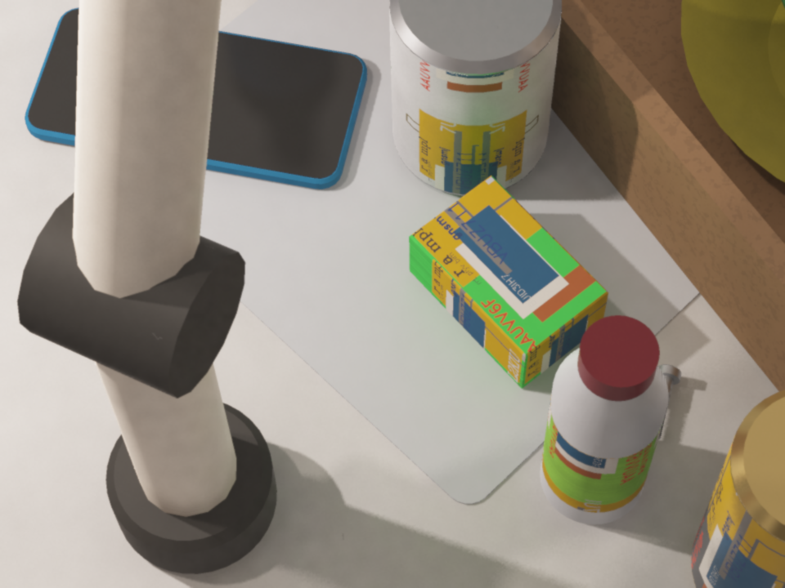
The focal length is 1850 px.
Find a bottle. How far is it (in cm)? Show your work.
Location: (603, 421)
Edges: (550, 406), (659, 433)
Size in the image = sqrt((659 - 550)**2 + (433 - 406)**2) = 112 px
Actual size ~ 4.4 cm
Distance = focal length * actual size / size in the image = 1850 * 4.4 / 112 = 72.7 cm
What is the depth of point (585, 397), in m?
0.71
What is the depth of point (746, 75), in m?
0.89
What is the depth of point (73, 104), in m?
0.89
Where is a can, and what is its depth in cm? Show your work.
Location: (472, 87)
Edges: (392, 98), (551, 98)
Size in the image = 551 - 392 = 159 px
Actual size ~ 7.2 cm
Distance = focal length * actual size / size in the image = 1850 * 7.2 / 159 = 83.8 cm
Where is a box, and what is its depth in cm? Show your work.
Location: (506, 281)
Edges: (459, 323), (551, 235)
Size in the image = sqrt((551 - 459)**2 + (323 - 235)**2) = 127 px
Actual size ~ 5.8 cm
Distance = focal length * actual size / size in the image = 1850 * 5.8 / 127 = 84.5 cm
